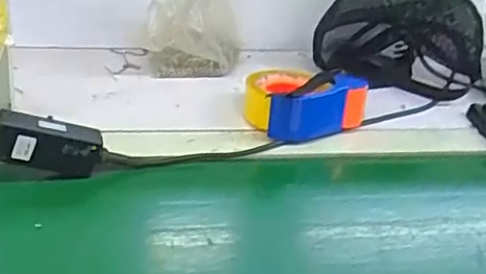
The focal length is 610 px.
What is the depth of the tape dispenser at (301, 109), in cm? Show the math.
Opposite edges: (244, 103), (365, 109)
Actual size ≈ 16.1 cm
Size in the image = sqrt((365 - 244)^2 + (109 - 103)^2) = 121 px
Distance from the camera = focal length * actual size / size in the image = 610 * 16.1 / 121 = 81.2 cm
